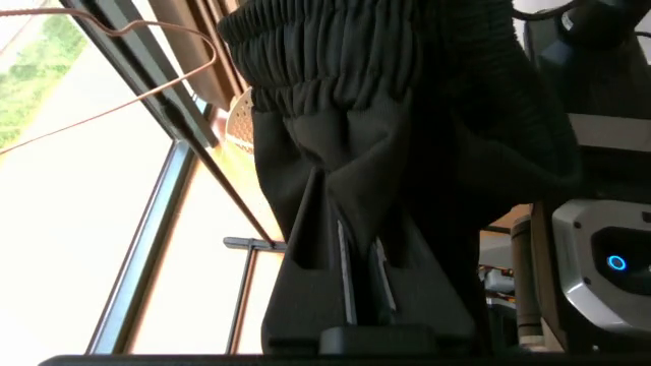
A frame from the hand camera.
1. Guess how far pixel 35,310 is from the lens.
102.4 cm
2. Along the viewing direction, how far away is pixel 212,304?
121.1 cm
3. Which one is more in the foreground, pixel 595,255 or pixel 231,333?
pixel 595,255
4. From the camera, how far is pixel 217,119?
159.3 cm
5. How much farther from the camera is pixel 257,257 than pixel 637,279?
92.7 cm
